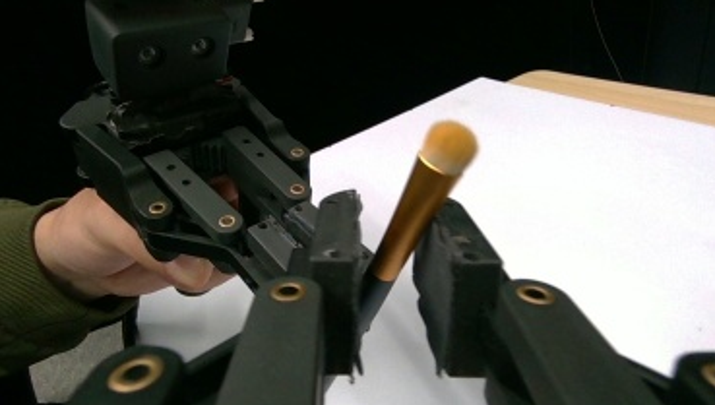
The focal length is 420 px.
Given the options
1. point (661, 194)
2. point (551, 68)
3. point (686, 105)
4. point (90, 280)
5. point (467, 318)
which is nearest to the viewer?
point (467, 318)

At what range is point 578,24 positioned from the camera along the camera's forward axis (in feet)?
4.128

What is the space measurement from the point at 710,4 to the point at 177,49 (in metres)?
1.424

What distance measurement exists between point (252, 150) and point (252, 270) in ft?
0.177

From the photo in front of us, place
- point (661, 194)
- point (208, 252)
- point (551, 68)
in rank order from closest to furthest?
point (208, 252), point (661, 194), point (551, 68)

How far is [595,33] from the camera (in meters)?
1.259

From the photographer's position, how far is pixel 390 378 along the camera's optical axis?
0.249 metres

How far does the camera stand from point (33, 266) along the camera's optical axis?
0.212 m

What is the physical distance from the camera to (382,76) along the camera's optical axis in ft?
3.233

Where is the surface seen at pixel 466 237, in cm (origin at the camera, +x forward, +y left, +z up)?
(7.7, -2.0, -0.6)

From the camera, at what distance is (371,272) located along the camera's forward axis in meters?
0.102

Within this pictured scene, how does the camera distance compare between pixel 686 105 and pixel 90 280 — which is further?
pixel 686 105

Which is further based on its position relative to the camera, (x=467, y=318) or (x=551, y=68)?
(x=551, y=68)

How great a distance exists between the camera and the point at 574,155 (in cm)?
38.5

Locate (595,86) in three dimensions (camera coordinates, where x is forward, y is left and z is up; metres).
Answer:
(0.537, -0.301, 0.147)

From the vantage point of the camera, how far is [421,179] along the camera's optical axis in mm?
70

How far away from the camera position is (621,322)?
0.788 feet

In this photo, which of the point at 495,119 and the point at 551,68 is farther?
the point at 551,68

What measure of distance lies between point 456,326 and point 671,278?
25.0 centimetres

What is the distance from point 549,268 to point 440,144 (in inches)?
9.96

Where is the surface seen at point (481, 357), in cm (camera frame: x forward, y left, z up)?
(7.5, -2.2, -2.7)

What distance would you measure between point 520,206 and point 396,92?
2.385 ft

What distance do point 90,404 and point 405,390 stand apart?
21.8 cm
